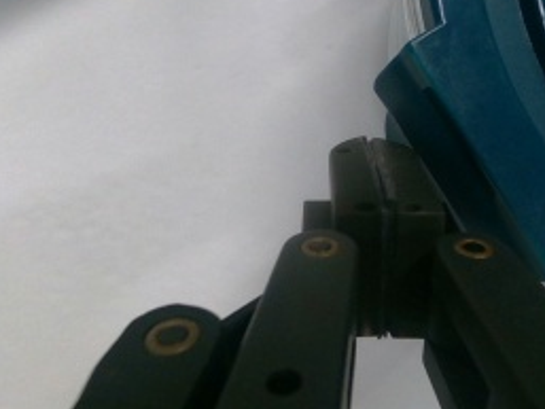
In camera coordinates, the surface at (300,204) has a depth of 14.4 centimeters.
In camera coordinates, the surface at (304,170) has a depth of 14.5 centimeters.
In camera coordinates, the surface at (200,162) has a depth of 14.3 centimeters.
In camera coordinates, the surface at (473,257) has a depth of 7.3 centimeters.
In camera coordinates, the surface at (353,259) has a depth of 7.6 centimeters.
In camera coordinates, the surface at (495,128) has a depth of 8.7 centimeters.
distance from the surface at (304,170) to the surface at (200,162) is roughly 3.2 centimeters
